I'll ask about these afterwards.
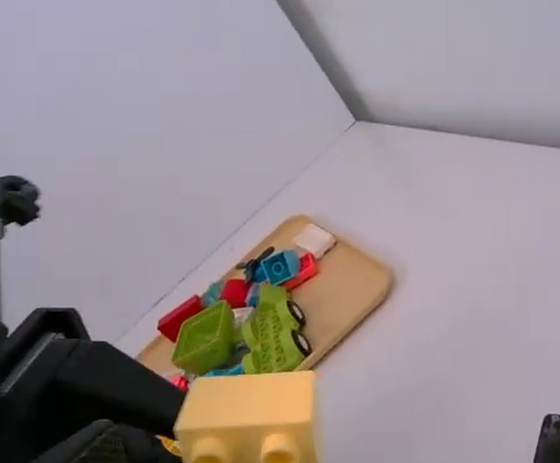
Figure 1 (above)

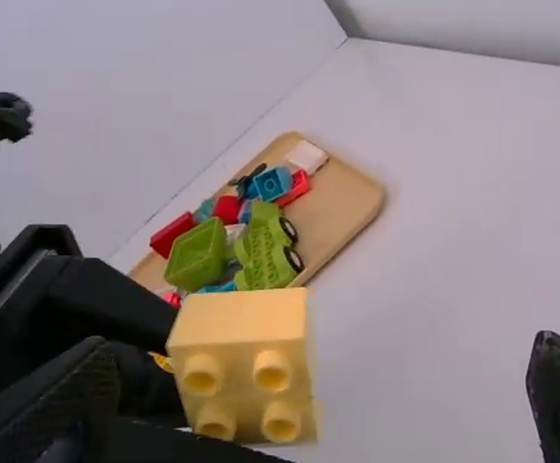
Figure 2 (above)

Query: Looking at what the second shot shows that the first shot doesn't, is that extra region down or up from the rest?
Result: Down.
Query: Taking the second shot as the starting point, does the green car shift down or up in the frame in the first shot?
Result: Down.
